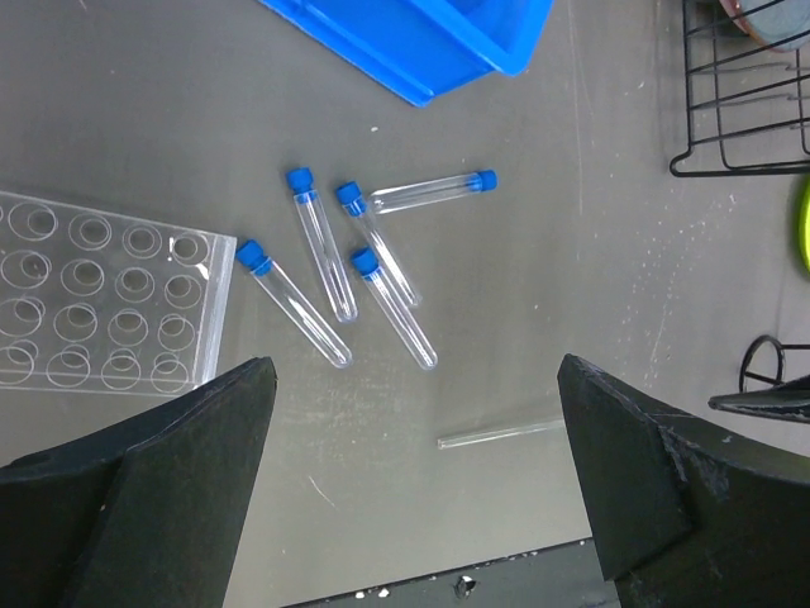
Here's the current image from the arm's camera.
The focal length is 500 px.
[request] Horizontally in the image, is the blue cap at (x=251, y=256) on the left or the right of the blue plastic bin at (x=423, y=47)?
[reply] left
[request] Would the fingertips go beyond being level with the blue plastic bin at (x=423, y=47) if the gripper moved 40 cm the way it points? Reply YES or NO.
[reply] YES
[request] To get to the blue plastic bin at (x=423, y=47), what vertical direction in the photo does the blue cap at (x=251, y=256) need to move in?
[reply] up
